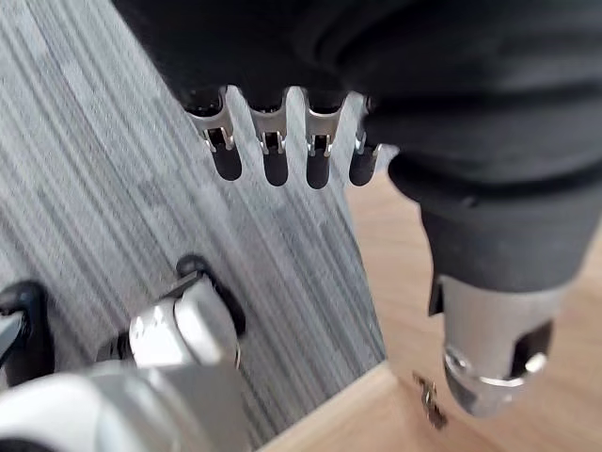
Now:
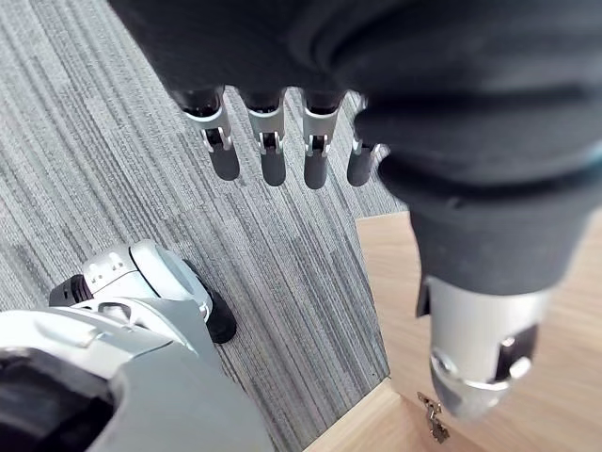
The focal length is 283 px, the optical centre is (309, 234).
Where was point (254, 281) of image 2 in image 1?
[234, 249]
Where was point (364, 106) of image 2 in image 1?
on the gripper
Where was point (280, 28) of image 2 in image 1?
on the gripper
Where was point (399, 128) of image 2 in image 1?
on the gripper
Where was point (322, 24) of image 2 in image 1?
on the gripper
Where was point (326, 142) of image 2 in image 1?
on the gripper
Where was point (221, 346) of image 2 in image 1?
hidden
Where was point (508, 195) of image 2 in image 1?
on the gripper
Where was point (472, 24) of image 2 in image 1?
on the gripper
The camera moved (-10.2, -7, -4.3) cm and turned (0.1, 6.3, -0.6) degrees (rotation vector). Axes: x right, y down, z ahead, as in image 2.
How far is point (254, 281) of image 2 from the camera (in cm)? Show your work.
Match in image 1: (234, 249)
Lens distortion: small
Corrected for the turn = (234, 249) rotated by (-0.1, -6.3, 0.6) degrees = (199, 249)
Parallax in x = 199 - 254 = -55 px
Pixels from centre = 199 - 309 = -110 px
Depth = (focal length * move right - pixels from centre * move ahead) / parallax = (283 * (-10.2) - (-110) * (-4.3)) / (-55) = (-2886.6 - 473) / (-55) = -3359.6 / (-55) = 61.1 cm
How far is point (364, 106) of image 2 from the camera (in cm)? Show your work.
Match in image 1: it moves with the camera, so can't triangulate
Depth by eye: about 5.2 cm
